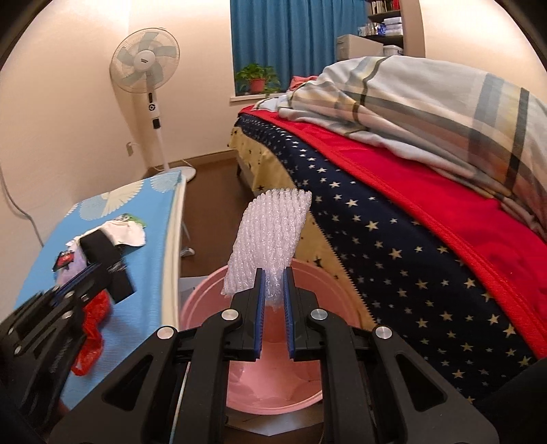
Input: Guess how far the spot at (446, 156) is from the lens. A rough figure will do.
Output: It's 19 cm away.
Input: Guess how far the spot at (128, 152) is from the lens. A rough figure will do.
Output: It's 106 cm away.
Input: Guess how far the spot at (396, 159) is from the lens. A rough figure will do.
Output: It's 26 cm away.
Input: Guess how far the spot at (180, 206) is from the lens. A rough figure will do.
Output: It's 45 cm away.
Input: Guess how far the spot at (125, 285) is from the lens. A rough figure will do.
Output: It's 14 cm away.
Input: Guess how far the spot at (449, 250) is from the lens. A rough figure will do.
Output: It's 13 cm away.
